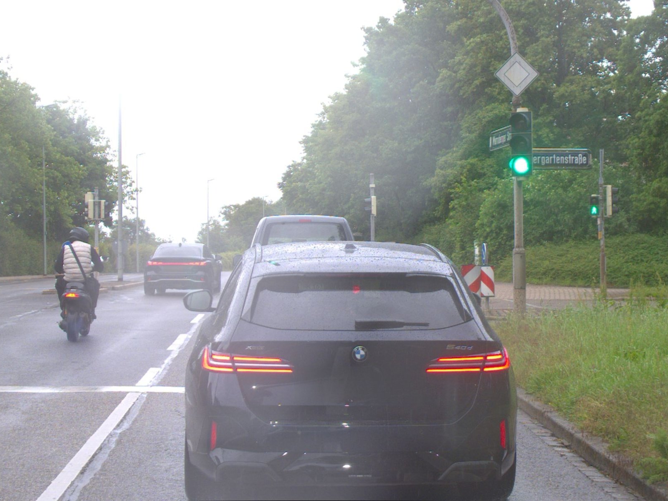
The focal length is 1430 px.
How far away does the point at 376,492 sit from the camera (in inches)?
281

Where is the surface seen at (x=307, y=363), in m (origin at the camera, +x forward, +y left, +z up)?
(7.21, 0.13, -0.56)

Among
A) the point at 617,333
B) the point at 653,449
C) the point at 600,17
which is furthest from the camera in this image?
the point at 600,17

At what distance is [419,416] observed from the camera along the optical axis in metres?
7.20

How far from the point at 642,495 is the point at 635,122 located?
157 feet

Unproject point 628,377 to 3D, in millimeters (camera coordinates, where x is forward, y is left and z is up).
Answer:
(11472, -2350, -1006)

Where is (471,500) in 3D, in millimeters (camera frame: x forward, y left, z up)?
(7153, -684, -1240)

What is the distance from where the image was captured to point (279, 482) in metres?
7.18

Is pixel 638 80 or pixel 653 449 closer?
pixel 653 449

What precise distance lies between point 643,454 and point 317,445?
9.55ft

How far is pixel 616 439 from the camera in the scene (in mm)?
9916

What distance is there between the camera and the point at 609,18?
6012 centimetres

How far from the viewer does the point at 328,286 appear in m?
7.34

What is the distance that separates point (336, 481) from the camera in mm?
7176

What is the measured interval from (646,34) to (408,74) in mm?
16791

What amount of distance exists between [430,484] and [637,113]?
52.0 metres

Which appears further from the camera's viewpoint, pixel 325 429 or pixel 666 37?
pixel 666 37

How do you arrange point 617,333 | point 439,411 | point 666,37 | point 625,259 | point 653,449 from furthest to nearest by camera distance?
point 666,37 → point 625,259 → point 617,333 → point 653,449 → point 439,411

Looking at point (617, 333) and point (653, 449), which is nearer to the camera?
point (653, 449)

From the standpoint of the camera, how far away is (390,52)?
223 feet

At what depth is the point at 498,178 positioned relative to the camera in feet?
183

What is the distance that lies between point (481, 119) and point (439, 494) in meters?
52.2

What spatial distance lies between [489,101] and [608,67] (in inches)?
220
